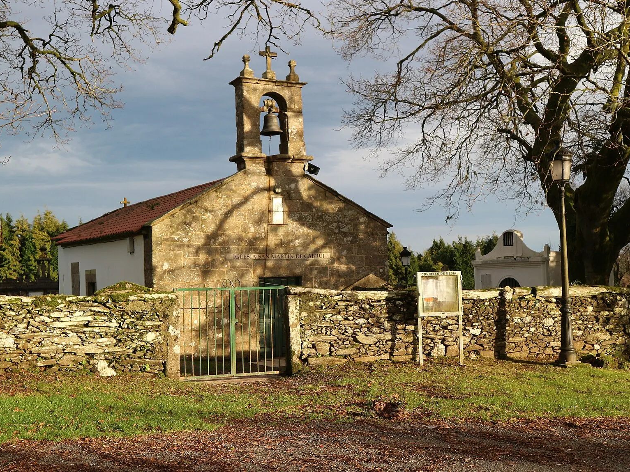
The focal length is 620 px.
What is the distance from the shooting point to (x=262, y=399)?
9.00 meters

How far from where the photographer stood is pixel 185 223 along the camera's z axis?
47.5 ft

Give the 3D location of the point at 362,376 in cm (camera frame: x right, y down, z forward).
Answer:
(80, 240, 1058)

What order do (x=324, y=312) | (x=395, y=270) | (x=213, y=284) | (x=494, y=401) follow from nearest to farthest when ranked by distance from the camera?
(x=494, y=401) < (x=324, y=312) < (x=213, y=284) < (x=395, y=270)

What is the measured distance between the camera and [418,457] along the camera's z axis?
5.96 m

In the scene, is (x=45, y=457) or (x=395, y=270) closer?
(x=45, y=457)

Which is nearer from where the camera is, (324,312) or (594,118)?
(324,312)

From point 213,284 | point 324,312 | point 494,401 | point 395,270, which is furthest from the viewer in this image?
point 395,270

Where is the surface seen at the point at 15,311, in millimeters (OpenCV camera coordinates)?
(-4804, 1211, 9720)

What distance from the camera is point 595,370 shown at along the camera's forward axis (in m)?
11.7

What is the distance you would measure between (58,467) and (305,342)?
646cm

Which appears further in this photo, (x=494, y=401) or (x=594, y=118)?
(x=594, y=118)

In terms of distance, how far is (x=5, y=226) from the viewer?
113 feet

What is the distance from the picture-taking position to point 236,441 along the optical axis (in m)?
6.44

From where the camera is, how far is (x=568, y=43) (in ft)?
45.1

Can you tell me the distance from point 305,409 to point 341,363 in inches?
127

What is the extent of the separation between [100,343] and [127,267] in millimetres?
5981

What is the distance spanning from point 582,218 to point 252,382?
31.3 ft

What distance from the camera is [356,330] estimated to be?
1169cm

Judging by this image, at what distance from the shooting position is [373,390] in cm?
945

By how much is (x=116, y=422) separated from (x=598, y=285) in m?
11.3

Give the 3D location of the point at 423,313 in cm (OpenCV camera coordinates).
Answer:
(201, 145, 1159)

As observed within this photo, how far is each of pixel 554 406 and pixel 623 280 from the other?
38.2 metres
